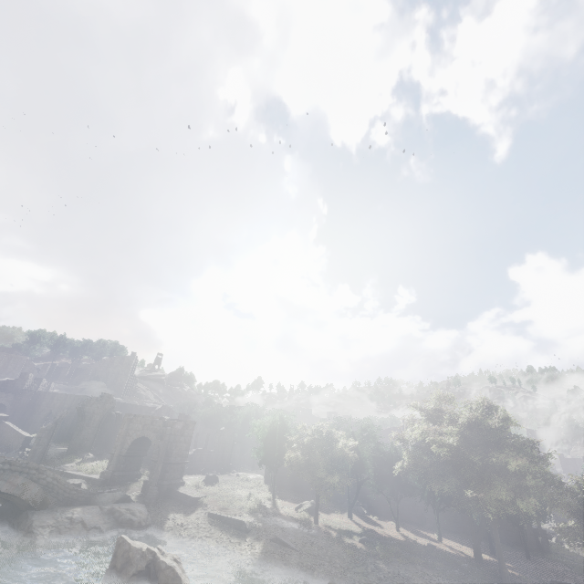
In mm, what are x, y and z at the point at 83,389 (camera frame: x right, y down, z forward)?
(-52796, 24607, 73938)

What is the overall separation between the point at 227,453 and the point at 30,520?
38.4m

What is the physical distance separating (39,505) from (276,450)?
20328 millimetres

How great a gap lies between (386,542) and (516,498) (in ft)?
37.2

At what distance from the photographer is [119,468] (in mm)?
29000

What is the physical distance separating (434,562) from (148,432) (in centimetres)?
2699

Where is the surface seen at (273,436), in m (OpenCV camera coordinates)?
(-2.10, 16.25, 32.81)

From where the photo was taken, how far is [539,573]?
75.9 ft

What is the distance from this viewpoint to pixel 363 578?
61.6 ft

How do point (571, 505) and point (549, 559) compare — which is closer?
point (571, 505)

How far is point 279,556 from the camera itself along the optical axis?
20109 millimetres

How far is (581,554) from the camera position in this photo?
108 feet

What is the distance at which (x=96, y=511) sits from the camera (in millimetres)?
20688

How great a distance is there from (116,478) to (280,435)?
1648 cm

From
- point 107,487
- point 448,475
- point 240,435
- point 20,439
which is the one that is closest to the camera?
point 448,475

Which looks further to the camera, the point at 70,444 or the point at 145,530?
the point at 70,444

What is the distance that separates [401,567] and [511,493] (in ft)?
30.1

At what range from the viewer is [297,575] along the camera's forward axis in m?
18.5

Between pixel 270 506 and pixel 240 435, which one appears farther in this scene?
pixel 240 435

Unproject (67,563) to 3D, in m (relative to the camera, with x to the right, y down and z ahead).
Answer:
(-13.32, 16.08, 17.30)

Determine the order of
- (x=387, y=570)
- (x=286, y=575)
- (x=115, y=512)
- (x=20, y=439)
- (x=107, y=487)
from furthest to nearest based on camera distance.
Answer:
(x=20, y=439) > (x=107, y=487) > (x=115, y=512) > (x=387, y=570) > (x=286, y=575)

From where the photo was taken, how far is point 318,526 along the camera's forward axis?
81.9 ft

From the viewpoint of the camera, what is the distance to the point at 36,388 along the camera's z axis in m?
54.1
